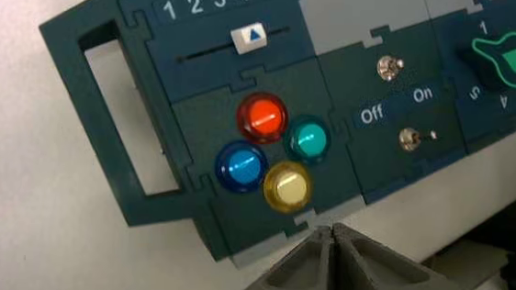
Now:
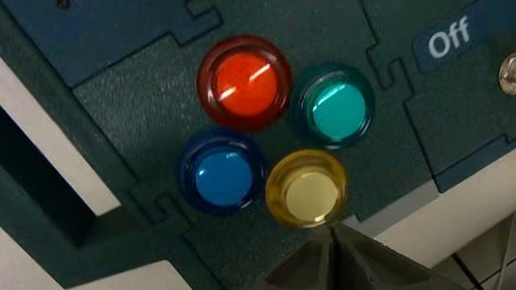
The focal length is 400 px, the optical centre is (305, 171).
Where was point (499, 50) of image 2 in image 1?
[398, 125]
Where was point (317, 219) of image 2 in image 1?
[293, 204]
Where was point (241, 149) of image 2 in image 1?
[255, 153]
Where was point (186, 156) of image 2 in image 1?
[223, 153]
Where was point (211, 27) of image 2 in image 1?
[250, 85]
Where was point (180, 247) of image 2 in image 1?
[206, 210]
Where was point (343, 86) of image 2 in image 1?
[315, 129]
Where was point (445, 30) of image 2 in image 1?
[370, 109]
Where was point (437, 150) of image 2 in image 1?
[364, 177]
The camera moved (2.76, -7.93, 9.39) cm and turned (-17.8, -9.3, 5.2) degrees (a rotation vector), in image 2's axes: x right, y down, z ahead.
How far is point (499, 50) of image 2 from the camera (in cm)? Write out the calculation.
Same point in image 1: (398, 125)
Lens distortion: small
With the camera's turn undone = (398, 125) rotated by (17.8, 9.3, -5.2) degrees = (472, -30)
Parallax in y = -30 - 50 = -80 px
Pixels from centre = -30 - 171 = -201 px
Depth = (focal length * move down - pixels from centre * move ahead) / parallax = (400 * (-7.93) - (-201) * 9.39) / (-80) = (-3172 - (-1887.39)) / (-80) = -1284.61 / (-80) = 16.1 cm
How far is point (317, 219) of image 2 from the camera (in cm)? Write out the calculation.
Same point in image 1: (293, 204)
Lens distortion: small
With the camera's turn undone = (293, 204) rotated by (17.8, 9.3, -5.2) degrees = (356, 76)
Parallax in y = 76 - 219 = -143 px
Pixels from centre = 76 - 171 = -95 px
Depth = (focal length * move down - pixels from centre * move ahead) / parallax = (400 * (-7.93) - (-95) * 9.39) / (-143) = (-3172 - (-892.05)) / (-143) = -2279.95 / (-143) = 15.9 cm
